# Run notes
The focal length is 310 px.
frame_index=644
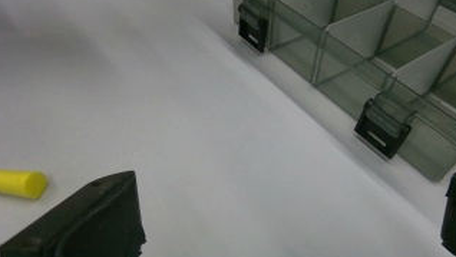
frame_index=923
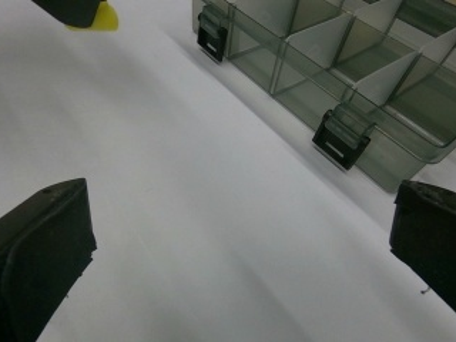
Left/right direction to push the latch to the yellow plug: left.
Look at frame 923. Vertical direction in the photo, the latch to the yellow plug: up.
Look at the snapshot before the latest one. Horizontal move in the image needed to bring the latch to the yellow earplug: left.
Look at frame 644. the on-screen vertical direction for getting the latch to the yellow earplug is down
